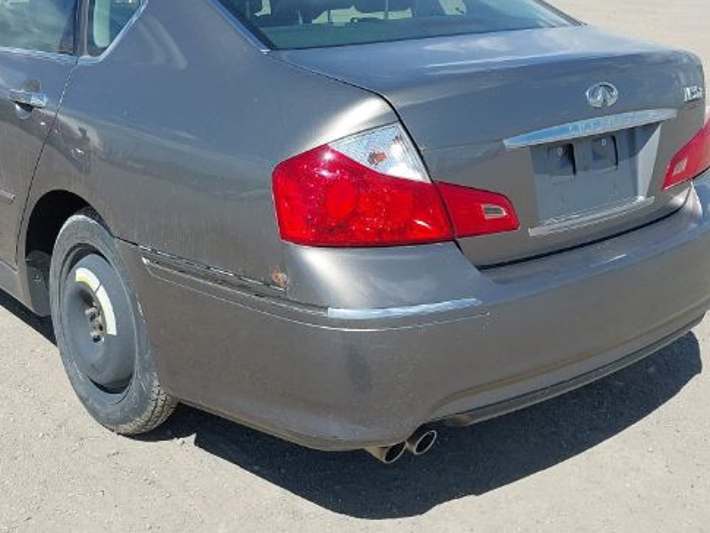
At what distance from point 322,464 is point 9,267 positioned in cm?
134

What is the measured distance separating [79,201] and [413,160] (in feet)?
4.03

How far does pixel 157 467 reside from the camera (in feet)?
10.0

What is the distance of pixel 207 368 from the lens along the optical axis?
2.66 meters

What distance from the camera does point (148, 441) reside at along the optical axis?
319 cm

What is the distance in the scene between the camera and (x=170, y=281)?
105 inches

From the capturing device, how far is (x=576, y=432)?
333 cm

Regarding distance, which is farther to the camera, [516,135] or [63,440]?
[63,440]

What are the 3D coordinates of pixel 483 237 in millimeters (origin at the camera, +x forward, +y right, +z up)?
(2489, 317, 72)

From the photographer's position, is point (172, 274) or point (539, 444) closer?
point (172, 274)

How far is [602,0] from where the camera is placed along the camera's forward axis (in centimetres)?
2030

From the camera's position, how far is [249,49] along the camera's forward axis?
2.62 metres

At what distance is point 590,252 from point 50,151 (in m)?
1.65

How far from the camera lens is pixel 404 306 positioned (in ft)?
7.76

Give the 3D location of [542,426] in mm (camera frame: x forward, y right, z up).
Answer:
(3361, 609, -521)

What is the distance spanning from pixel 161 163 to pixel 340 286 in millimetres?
657

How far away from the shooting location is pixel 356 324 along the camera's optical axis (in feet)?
7.69

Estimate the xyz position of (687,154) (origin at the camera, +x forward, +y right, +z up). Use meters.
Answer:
(3.05, 0.99, 0.34)

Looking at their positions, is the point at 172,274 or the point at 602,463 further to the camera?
the point at 602,463

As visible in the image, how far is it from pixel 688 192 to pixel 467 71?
98cm

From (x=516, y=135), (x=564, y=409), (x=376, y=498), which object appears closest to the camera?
(x=516, y=135)

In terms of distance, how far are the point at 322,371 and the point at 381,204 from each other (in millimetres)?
426

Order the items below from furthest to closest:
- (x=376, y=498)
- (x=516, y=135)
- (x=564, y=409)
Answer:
(x=564, y=409) → (x=376, y=498) → (x=516, y=135)
